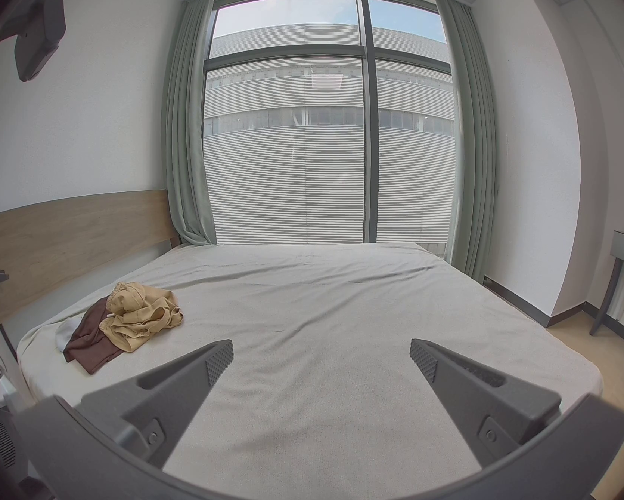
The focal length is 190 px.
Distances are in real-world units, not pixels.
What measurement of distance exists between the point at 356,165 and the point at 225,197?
1127 mm

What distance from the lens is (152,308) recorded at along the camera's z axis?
0.519m

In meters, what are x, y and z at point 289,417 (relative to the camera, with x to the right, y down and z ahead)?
(-0.045, 0.312, 0.294)

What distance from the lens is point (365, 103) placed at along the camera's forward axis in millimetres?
1252

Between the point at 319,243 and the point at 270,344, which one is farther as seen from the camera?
the point at 319,243

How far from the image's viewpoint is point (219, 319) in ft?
1.930

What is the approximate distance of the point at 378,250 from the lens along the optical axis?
1284 mm

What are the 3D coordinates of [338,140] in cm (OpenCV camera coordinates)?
(20.3, -87.6, 140.8)

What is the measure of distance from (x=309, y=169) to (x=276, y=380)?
1.440 m

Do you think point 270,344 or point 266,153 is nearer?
point 270,344

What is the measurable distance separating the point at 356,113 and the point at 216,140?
1.186 metres

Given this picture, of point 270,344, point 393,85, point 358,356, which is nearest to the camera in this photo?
point 358,356

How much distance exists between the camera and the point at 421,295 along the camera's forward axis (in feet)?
2.239

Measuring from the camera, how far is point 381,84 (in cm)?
117.1

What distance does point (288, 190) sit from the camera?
1526mm

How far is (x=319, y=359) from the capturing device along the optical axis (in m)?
0.435

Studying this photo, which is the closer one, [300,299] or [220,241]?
[300,299]

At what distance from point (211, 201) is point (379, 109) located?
1.569 metres

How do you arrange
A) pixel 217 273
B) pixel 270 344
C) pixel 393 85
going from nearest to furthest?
pixel 270 344 < pixel 217 273 < pixel 393 85

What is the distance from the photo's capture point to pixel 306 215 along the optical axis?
1.575m

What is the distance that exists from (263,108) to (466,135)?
64.91 inches

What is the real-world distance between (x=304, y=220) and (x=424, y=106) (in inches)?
54.54

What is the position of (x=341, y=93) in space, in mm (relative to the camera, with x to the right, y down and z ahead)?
(232, -1272, 1296)
